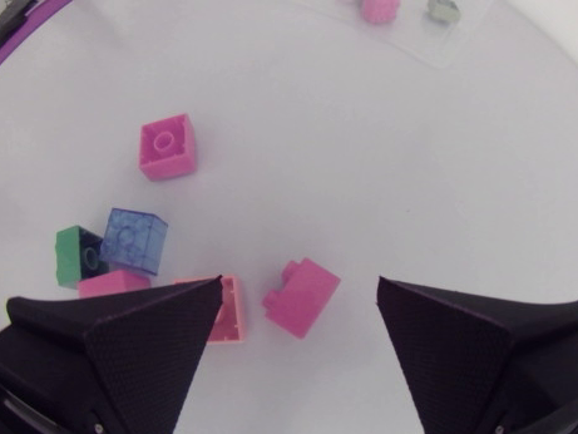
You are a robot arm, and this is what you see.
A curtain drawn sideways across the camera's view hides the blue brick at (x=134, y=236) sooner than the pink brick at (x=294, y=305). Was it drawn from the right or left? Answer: left
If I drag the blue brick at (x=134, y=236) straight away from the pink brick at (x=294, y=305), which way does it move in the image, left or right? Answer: left
